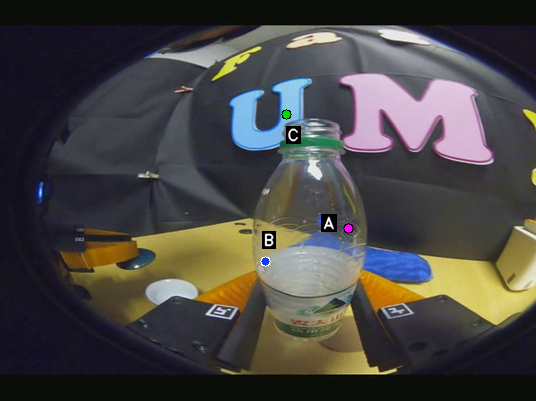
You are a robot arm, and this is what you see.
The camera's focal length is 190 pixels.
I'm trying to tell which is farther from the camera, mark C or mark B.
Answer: Mark C.
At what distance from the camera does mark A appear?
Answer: 8.6 centimeters.
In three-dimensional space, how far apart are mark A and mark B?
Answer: 4.9 centimeters.
